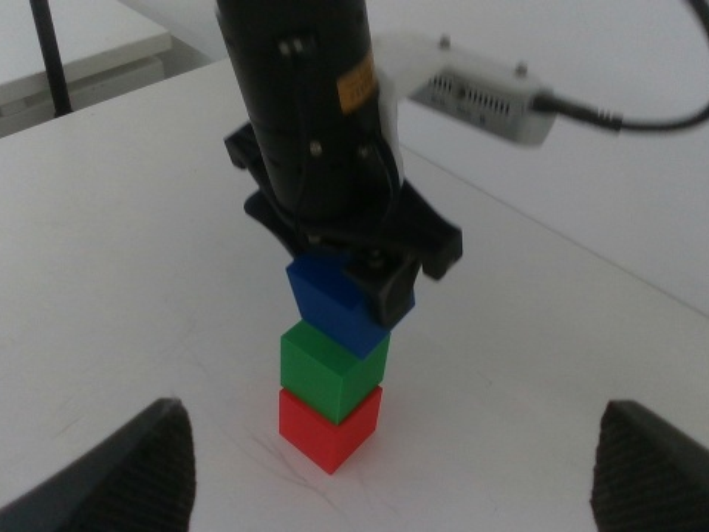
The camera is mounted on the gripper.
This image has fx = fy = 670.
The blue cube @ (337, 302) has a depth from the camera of 14.0 in.
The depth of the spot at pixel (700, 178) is 21.7 in.
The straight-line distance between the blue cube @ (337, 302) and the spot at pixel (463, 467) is 7.8 in.
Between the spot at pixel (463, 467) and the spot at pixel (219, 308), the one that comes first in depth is the spot at pixel (463, 467).
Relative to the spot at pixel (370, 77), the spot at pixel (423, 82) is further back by 1.5 in.
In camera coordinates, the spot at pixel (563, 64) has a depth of 23.2 in.
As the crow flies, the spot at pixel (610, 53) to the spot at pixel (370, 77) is 14.9 in.
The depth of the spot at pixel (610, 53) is 22.0 in.
